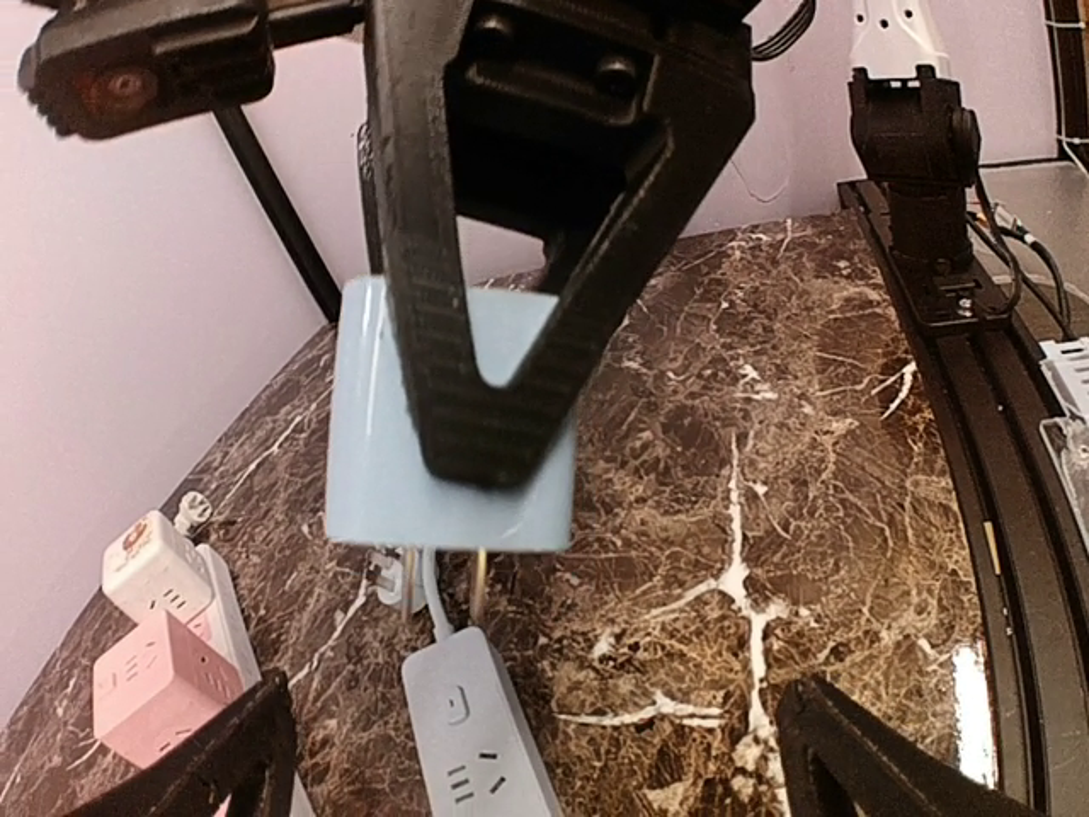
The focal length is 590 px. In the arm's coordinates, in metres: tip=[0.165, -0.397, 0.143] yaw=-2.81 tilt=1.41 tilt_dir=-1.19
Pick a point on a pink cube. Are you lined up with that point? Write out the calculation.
Pink cube: pixel (164, 681)
Going straight down, the gripper lands: below the picture
Gap right in the picture ~ -0.192 m
Gap up in the picture ~ 0.057 m
Picture right, in the arm's axes = (cos(yaw), sin(yaw)) = (cos(-2.81), sin(-2.81)) = (-0.946, -0.326)
Picture up, in the arm's axes = (-sin(yaw), cos(yaw)) = (0.326, -0.946)
Move = gap right * picture right + gap up * picture up = -0.192 * (-0.946, -0.326) + 0.057 * (0.326, -0.946) = (0.200, 0.009) m
New position = tip + move = (0.165, -0.397) + (0.200, 0.009) = (0.365, -0.388) m
Length of the move = sqrt(0.200**2 + 0.009**2) = 0.200 m
Lined up (within 0.02 m)? 0.200 >= 0.02, so no
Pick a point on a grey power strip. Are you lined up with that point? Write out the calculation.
Grey power strip: pixel (482, 765)
Going straight down, the gripper lands: below the picture
Gap right in the picture ~ -0.063 m
Gap up in the picture ~ 0.040 m
Picture right, in the arm's axes = (cos(yaw), sin(yaw)) = (cos(-2.81), sin(-2.81)) = (-0.946, -0.326)
Picture up, in the arm's axes = (-sin(yaw), cos(yaw)) = (0.326, -0.946)
Move = gap right * picture right + gap up * picture up = -0.063 * (-0.946, -0.326) + 0.040 * (0.326, -0.946) = (0.073, -0.017) m
New position = tip + move = (0.165, -0.397) + (0.073, -0.017) = (0.238, -0.414) m
Length of the move = sqrt(0.073**2 + (-0.017)**2) = 0.075 m
Lined up (within 0.02 m)? 0.075 >= 0.02, so no
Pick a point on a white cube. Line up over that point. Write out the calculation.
White cube: pixel (153, 569)
Going straight down, the gripper lands: below the picture
Gap right in the picture ~ -0.272 m
Gap up in the picture ~ 0.150 m
Picture right, in the arm's axes = (cos(yaw), sin(yaw)) = (cos(-2.81), sin(-2.81)) = (-0.946, -0.326)
Picture up, in the arm's axes = (-sin(yaw), cos(yaw)) = (0.326, -0.946)
Move = gap right * picture right + gap up * picture up = -0.272 * (-0.946, -0.326) + 0.150 * (0.326, -0.946) = (0.306, -0.053) m
New position = tip + move = (0.165, -0.397) + (0.306, -0.053) = (0.471, -0.450) m
Length of the move = sqrt(0.306**2 + (-0.053)**2) = 0.311 m
Lined up already (within 0.02 m)? 0.311 >= 0.02, so no
